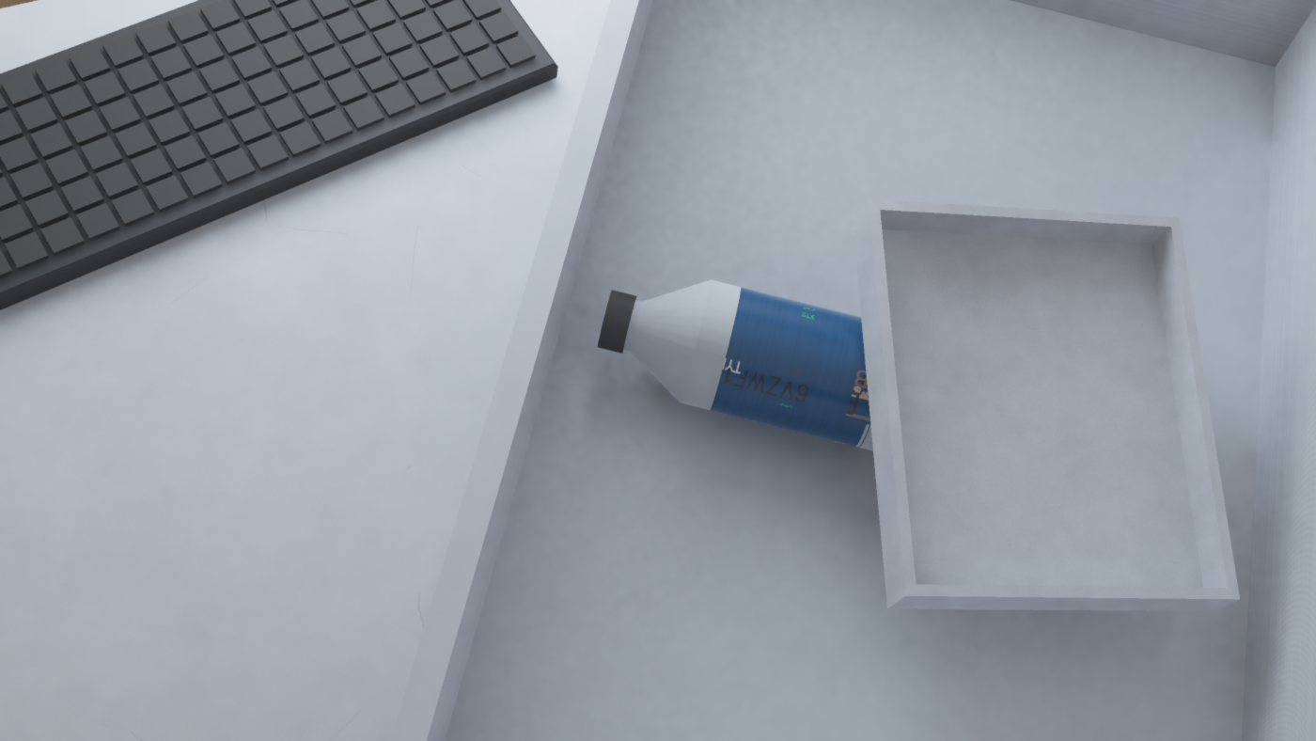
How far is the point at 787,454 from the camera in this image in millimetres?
945

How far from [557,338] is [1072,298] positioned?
26.3 centimetres

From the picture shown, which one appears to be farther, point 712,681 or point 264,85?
point 264,85

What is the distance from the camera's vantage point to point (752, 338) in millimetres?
902

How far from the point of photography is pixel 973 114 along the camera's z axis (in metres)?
1.070

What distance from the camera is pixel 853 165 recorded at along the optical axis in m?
1.041

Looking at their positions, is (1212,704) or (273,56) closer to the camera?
(1212,704)

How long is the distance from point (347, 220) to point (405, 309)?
6.3 centimetres

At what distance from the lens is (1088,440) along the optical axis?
90.8cm

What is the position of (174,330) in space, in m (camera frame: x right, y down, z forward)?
(-0.245, -0.020, 0.938)

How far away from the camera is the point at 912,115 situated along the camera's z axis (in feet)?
3.491

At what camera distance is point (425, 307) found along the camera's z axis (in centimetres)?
96.3

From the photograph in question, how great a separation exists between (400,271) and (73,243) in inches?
6.49

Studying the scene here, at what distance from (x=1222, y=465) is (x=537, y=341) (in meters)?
0.387

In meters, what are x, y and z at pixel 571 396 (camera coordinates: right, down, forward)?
(-0.044, 0.013, 0.945)

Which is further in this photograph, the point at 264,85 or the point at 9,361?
the point at 264,85

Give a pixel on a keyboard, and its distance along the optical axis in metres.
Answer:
(229,116), 0.987 metres

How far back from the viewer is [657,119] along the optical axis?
3.409 feet
